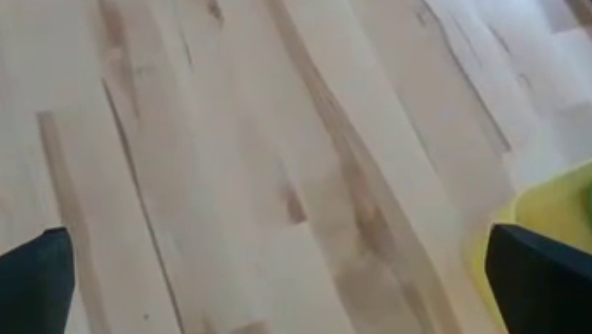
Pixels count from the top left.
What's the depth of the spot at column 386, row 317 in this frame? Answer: 315 millimetres
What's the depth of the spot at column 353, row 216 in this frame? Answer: 334 millimetres
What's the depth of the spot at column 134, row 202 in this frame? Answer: 310 millimetres
